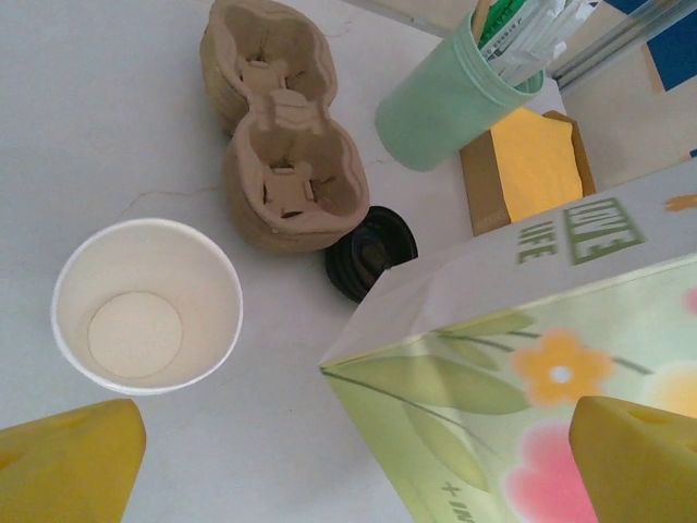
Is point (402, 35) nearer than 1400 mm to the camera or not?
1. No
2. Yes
2. Yes

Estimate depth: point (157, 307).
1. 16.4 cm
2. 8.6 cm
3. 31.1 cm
3. 31.1 cm

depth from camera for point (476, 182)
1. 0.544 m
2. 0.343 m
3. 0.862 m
1. 0.544 m

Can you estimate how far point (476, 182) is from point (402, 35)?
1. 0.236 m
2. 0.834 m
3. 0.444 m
1. 0.236 m

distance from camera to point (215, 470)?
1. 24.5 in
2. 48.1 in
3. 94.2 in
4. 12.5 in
4. 12.5 in

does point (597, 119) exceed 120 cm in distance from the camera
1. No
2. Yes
1. No

